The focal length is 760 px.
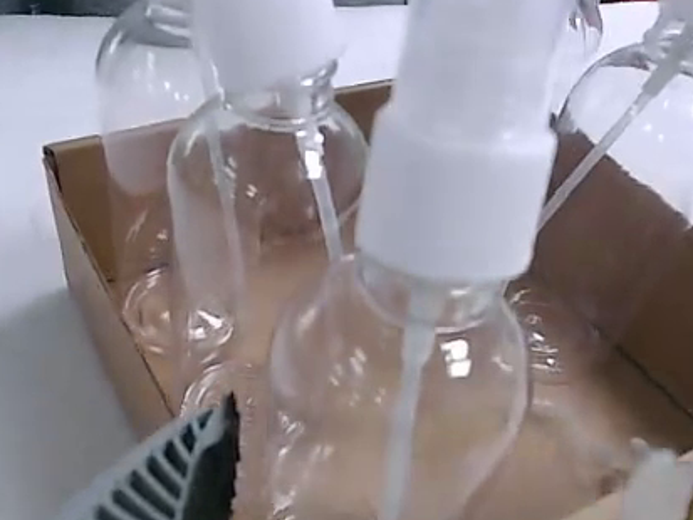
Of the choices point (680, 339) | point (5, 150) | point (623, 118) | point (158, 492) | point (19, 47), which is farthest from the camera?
point (19, 47)

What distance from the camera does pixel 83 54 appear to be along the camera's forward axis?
0.424 metres

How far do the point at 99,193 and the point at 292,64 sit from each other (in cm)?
11.7

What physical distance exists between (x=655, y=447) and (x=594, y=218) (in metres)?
0.081

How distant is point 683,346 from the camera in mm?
240

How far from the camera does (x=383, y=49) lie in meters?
0.443

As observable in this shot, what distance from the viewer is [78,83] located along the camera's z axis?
397 millimetres

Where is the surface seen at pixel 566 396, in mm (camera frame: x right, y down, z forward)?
(75, 47, 261)

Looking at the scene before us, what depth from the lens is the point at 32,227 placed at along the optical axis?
0.297 meters

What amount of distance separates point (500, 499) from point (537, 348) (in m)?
0.058

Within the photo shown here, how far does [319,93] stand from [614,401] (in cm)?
16.8

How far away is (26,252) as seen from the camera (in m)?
0.283

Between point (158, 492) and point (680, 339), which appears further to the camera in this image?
point (680, 339)

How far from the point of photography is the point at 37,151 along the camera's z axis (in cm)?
34.0

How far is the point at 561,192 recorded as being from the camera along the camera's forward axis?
224 millimetres

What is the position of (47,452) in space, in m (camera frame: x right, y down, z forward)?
(-0.087, 0.056, 0.213)

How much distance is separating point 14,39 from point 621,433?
37.2 centimetres

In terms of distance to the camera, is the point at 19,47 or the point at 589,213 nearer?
the point at 589,213

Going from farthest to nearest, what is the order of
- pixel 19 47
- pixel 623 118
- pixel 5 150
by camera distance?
pixel 19 47 → pixel 5 150 → pixel 623 118

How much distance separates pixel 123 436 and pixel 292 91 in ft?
0.423

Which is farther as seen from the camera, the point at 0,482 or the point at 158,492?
the point at 0,482

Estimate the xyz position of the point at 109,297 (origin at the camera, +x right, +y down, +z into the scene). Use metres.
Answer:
(-0.062, 0.010, 0.194)

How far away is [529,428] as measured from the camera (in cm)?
24.8
